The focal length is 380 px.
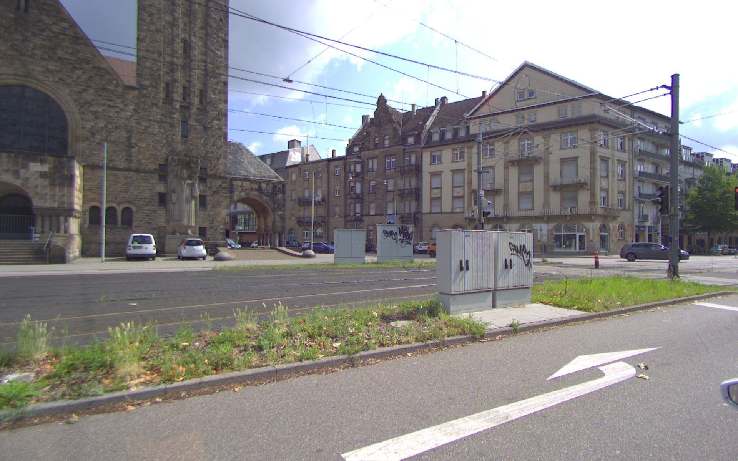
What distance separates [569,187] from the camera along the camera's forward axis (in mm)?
46709

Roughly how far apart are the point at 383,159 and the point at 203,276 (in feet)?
171

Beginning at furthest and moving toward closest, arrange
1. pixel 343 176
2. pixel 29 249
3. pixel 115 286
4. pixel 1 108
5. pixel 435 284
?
1. pixel 343 176
2. pixel 1 108
3. pixel 29 249
4. pixel 115 286
5. pixel 435 284

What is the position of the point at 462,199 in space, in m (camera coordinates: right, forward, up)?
(13.06, 54.23, 4.66)

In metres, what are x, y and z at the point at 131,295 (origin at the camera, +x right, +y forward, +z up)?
(-5.23, 8.23, -1.29)

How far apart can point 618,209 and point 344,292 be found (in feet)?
167

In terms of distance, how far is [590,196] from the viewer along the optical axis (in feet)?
148

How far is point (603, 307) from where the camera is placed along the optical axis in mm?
7081

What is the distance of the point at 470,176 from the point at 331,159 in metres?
26.3

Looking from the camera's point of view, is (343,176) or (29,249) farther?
(343,176)

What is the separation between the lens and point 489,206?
52361mm

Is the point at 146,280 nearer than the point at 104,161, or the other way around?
the point at 146,280

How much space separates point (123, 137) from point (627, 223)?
56.6 meters

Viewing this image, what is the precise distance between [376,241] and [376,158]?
4395cm

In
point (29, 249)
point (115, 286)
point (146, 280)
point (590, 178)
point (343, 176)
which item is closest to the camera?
point (115, 286)

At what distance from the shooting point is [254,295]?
831 cm

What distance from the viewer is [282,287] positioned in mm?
9842

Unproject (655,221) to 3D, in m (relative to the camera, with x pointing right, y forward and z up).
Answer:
(40.55, 54.16, 1.64)

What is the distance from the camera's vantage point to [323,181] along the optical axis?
68.8 m

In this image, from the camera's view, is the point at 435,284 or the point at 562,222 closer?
the point at 435,284

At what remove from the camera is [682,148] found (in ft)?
224

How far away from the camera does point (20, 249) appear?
23038 millimetres

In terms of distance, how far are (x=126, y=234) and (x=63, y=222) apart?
4903 mm
